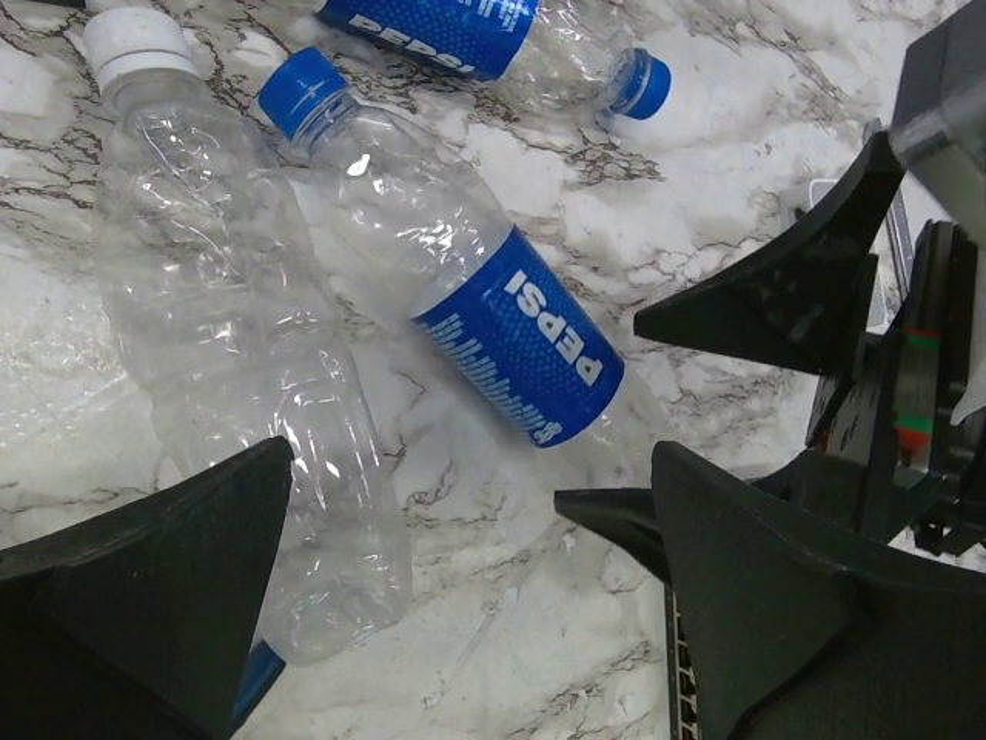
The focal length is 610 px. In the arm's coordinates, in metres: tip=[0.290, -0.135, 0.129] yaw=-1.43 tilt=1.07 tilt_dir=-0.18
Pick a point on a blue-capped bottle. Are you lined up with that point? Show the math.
Blue-capped bottle: at (416, 208)
Going straight down, the gripper lands at: (344, 450)
Error right in the image ≈ 0.012 m
Error up in the image ≈ 0.089 m
Image right, in the arm's axes = (cos(yaw), sin(yaw)) = (cos(-1.43), sin(-1.43)) = (0.140, -0.990)
Image up, in the arm's axes = (-sin(yaw), cos(yaw)) = (0.990, 0.140)
Move = error right × image right + error up × image up = 0.012 × (0.140, -0.990) + 0.089 × (0.990, 0.140) = (0.090, 0.001) m
Target = tip + move = (0.290, -0.135) + (0.090, 0.001) = (0.380, -0.134) m
Distance to move = √(0.090² + 0.001²) = 0.090 m
Lined up (within 0.02 m)? 0.090 ≥ 0.02, so no
